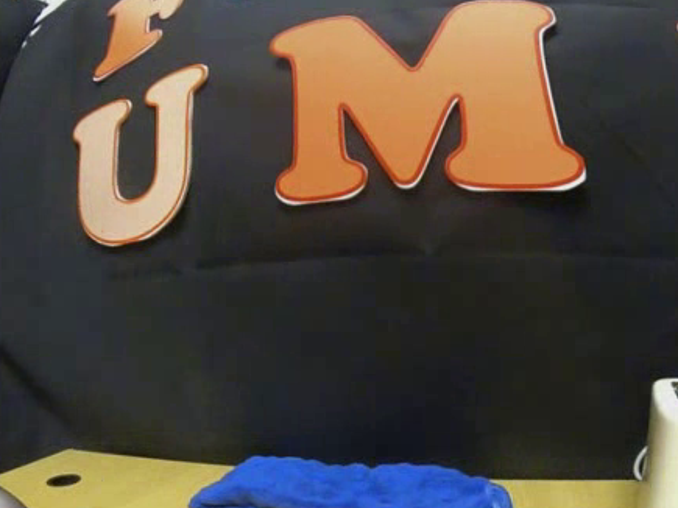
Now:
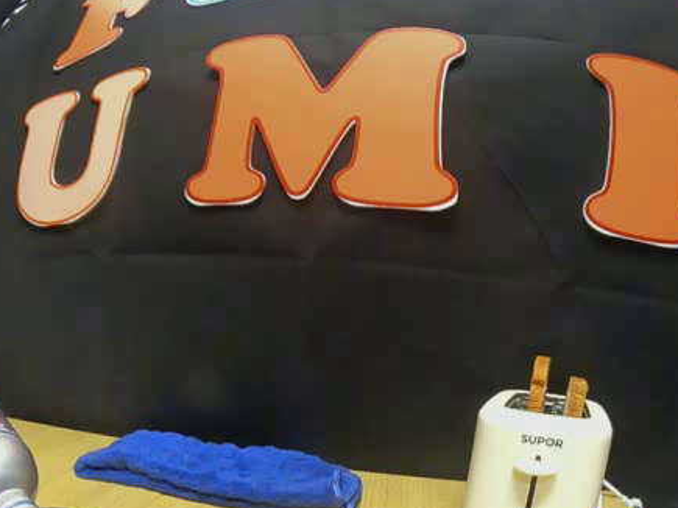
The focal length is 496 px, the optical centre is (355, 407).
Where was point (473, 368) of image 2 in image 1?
[620, 360]
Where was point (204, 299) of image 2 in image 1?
[315, 308]
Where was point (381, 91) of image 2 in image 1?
[477, 65]
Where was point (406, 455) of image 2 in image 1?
[552, 459]
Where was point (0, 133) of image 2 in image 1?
[48, 152]
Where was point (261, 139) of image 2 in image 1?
[353, 126]
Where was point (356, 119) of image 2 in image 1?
[457, 96]
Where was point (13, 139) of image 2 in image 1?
[64, 157]
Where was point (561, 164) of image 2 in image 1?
[677, 134]
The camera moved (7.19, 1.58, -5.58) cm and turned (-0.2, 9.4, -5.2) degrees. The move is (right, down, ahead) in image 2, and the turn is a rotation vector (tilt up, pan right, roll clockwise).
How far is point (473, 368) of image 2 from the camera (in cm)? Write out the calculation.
In image 1: (620, 360)
Lens distortion: too large to triangulate
Depth ≈ 58.9 cm
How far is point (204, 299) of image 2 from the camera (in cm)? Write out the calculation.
In image 1: (315, 308)
Lens distortion: too large to triangulate
Depth ≈ 64.7 cm
